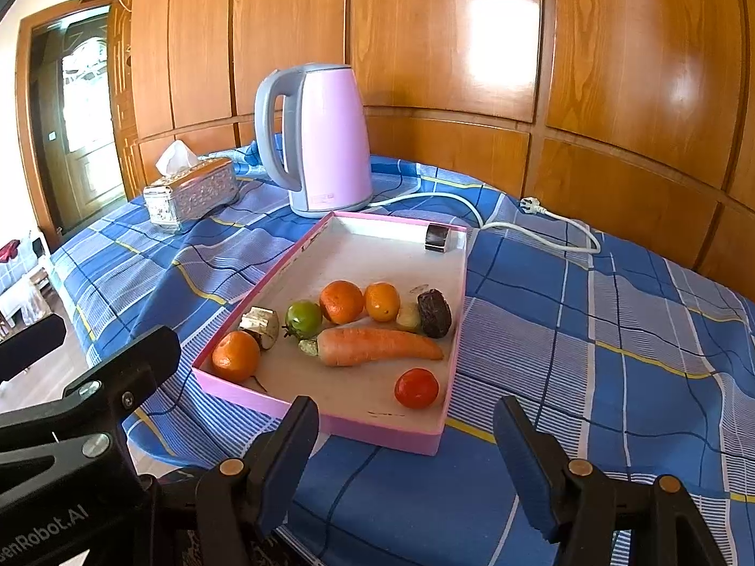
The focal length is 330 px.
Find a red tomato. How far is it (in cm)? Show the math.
Position in the image: (416, 391)
Edges: (395, 388), (438, 388)
Size in pixels = 438 - 395 = 43 px
Physical size ≈ 3.0 cm
Distance from the camera = focal length · physical size / size in pixels = 330 · 3.0 / 43 = 23.0 cm
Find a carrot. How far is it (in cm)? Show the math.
Position in the image: (356, 344)
Edges: (301, 348), (435, 343)
Size in pixels = √((435 - 301)² + (348 - 343)²) = 134 px
Physical size ≈ 10.8 cm
Distance from the camera = focal length · physical size / size in pixels = 330 · 10.8 / 134 = 26.6 cm
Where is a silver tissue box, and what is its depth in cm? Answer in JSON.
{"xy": [180, 198], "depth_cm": 46.1}
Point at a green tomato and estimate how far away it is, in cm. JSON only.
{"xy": [302, 315], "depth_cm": 26.7}
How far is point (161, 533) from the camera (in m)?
0.049
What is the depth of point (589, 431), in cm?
21.8
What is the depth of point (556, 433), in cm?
22.1
